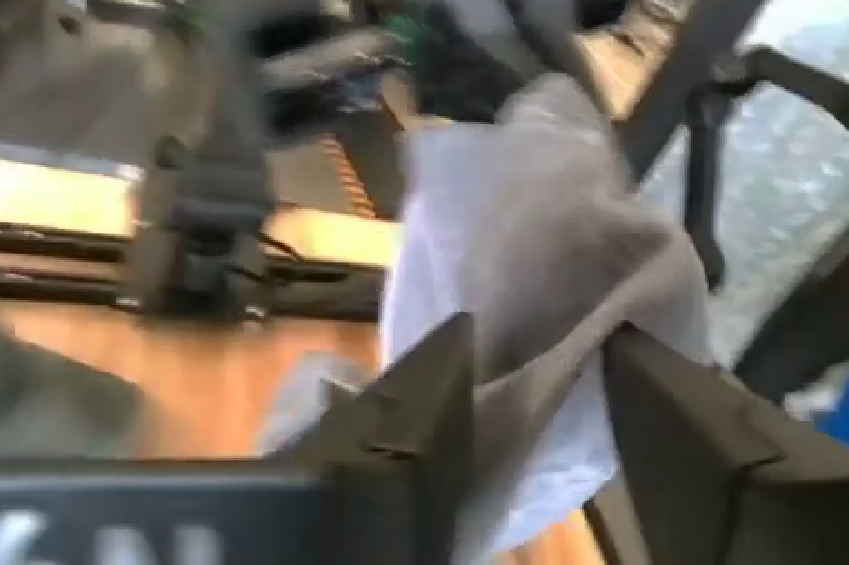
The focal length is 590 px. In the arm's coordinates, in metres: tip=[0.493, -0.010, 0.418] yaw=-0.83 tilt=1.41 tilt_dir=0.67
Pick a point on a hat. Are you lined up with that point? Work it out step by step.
Hat: at (11, 402)
Spot straight below the gripper: (552, 346)
Gap right in the picture ≈ -0.225 m
Gap up in the picture ≈ 0.196 m, after correcting for the viewing angle (in raw pixels, the point is below the landing spot)
Picture right, in the arm's axes = (cos(yaw), sin(yaw)) = (cos(-0.83), sin(-0.83)) = (0.675, -0.738)
Picture up, in the arm's axes = (-sin(yaw), cos(yaw)) = (0.738, 0.675)
Move = gap right × picture right + gap up × picture up = -0.225 × (0.675, -0.738) + 0.196 × (0.738, 0.675) = (-0.007, 0.298) m
New position = tip + move = (0.493, -0.010) + (-0.007, 0.298) = (0.486, 0.288) m
Length of the move = √((-0.007)² + 0.298²) = 0.298 m
Lined up (within 0.02 m)? 0.298 ≥ 0.02, so no
